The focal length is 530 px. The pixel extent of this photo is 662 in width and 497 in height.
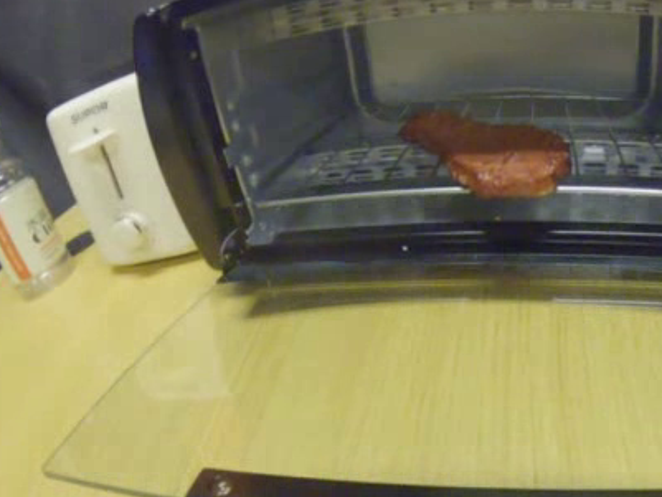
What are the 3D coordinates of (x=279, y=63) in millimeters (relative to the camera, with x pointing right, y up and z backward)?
(-44, 143, -336)

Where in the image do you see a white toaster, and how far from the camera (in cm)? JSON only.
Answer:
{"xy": [116, 169], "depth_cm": 36.0}

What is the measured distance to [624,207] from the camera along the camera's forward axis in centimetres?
24.5

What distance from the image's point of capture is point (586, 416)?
0.173 meters

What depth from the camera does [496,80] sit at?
0.439m

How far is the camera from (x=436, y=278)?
0.285 metres

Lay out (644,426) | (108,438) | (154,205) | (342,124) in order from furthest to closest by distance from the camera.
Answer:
(342,124)
(154,205)
(108,438)
(644,426)

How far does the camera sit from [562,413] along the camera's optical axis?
0.587ft

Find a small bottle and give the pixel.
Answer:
[12,207]

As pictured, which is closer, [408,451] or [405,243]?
[408,451]

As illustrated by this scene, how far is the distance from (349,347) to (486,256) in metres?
0.084

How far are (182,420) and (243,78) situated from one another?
0.213 meters

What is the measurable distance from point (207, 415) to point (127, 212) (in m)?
0.209

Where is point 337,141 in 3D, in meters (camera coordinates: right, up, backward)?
(0.000, 0.095, -0.407)

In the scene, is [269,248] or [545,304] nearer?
[545,304]

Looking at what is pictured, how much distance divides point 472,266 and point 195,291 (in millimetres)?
192

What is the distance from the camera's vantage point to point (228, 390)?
0.251 meters

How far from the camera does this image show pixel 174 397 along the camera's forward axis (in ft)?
0.854

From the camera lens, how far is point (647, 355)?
0.195m
